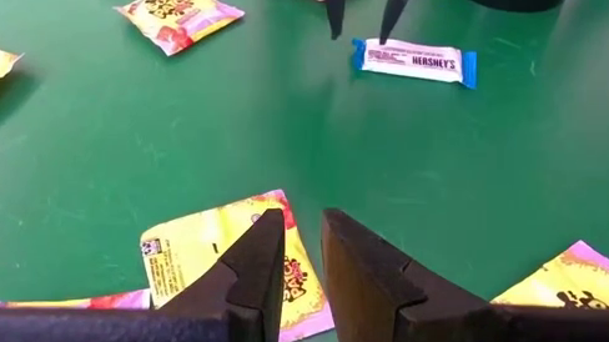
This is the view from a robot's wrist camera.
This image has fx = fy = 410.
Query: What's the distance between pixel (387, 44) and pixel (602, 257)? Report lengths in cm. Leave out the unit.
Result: 19.9
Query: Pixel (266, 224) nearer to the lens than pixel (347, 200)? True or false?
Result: true
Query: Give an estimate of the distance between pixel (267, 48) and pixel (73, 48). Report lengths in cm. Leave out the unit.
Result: 15.7
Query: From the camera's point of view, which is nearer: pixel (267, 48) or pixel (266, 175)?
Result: pixel (266, 175)
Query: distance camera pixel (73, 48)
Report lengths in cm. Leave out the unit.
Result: 30.7
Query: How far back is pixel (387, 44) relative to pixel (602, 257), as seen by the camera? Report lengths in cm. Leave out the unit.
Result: 9.8
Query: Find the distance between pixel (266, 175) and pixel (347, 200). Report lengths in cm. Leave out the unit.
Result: 5.2
